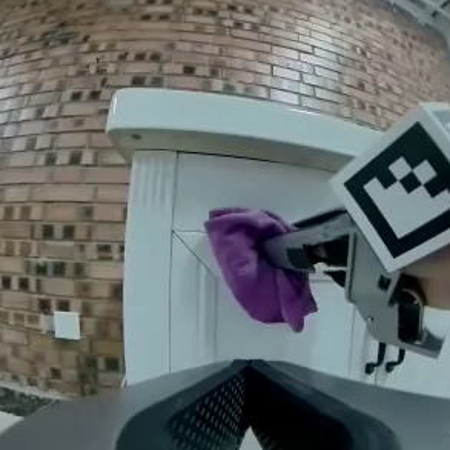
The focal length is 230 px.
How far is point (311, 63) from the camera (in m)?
0.790
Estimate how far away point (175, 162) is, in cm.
24.0
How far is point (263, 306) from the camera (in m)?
0.214
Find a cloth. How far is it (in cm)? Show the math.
Location: (255, 264)
Opposite edges: (242, 207), (278, 323)
Size in the image = sqrt((278 - 242)^2 + (323 - 207)^2) = 121 px
Actual size: about 11.5 cm
Distance from the camera = focal length * actual size / size in the image = 230 * 11.5 / 121 = 21.9 cm
